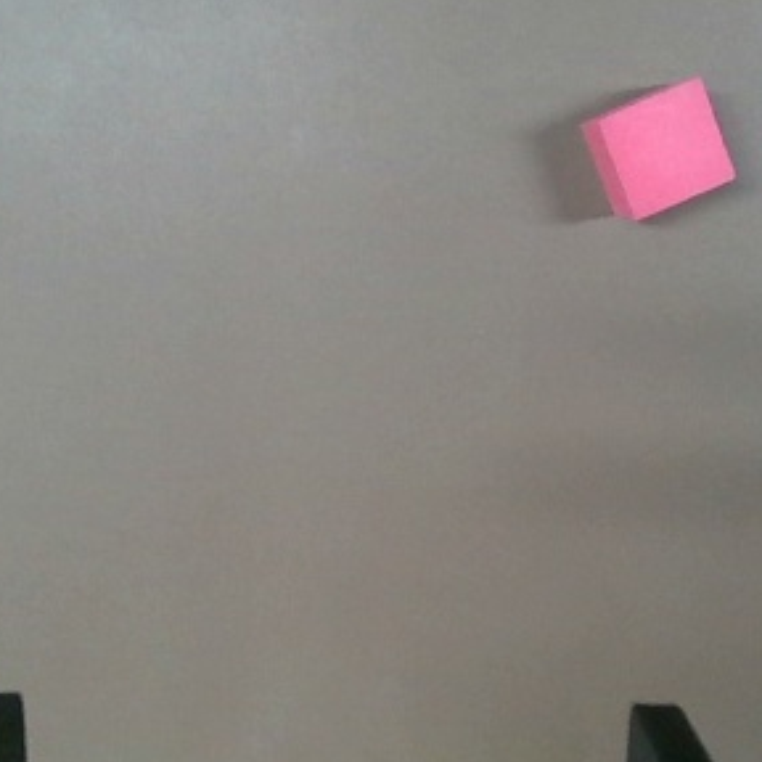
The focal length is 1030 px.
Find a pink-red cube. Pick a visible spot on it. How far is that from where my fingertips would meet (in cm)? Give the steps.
Where the fingertips would meet: pixel (327, 761), depth ≈ 16.4 cm
Pink-red cube: pixel (657, 149), depth ≈ 55.9 cm
Forward = object depth - fingertip depth = 55.9 - 16.4 = 39.5 cm
Right of the fingertips ≈ 15.5 cm
Down from the fingertips ≈ -18.5 cm
Straight-line distance = √(forward² + right² + down²) = √(39.5² + 15.5² + (-18.5)²) = 46.3 cm
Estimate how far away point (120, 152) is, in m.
0.62
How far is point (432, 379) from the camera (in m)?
0.65
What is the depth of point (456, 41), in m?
0.60
